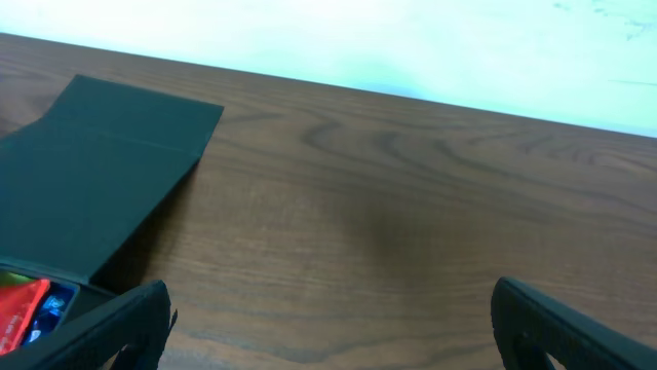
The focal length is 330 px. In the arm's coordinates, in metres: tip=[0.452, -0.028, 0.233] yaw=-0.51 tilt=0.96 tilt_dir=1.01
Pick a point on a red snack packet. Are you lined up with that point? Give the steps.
Red snack packet: at (22, 296)
Going straight down, the gripper lands at: (307, 355)
Gap right in the image ≈ -0.229 m
Gap up in the image ≈ 0.037 m
Image right, in the arm's axes = (cos(yaw), sin(yaw)) = (cos(-0.51), sin(-0.51)) = (0.873, -0.488)
Image up, in the arm's axes = (-sin(yaw), cos(yaw)) = (0.488, 0.873)
Move = gap right × image right + gap up × image up = -0.229 × (0.873, -0.488) + 0.037 × (0.488, 0.873) = (-0.182, 0.144) m
New position = tip + move = (0.452, -0.028) + (-0.182, 0.144) = (0.270, 0.116) m
Distance to move = √((-0.182)² + 0.144²) = 0.232 m
Lined up (within 0.02 m)? 0.232 ≥ 0.02, so no
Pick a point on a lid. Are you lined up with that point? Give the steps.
Lid: at (94, 163)
Going straight down, the gripper lands at: (307, 355)
Gap right in the image ≈ -0.236 m
Gap up in the image ≈ 0.180 m
Image right, in the arm's axes = (cos(yaw), sin(yaw)) = (cos(-0.51), sin(-0.51)) = (0.873, -0.488)
Image up, in the arm's axes = (-sin(yaw), cos(yaw)) = (0.488, 0.873)
Move = gap right × image right + gap up × image up = -0.236 × (0.873, -0.488) + 0.180 × (0.488, 0.873) = (-0.118, 0.272) m
New position = tip + move = (0.452, -0.028) + (-0.118, 0.272) = (0.334, 0.244) m
Distance to move = √((-0.118)² + 0.272²) = 0.296 m
Lined up (within 0.02 m)? 0.296 ≥ 0.02, so no
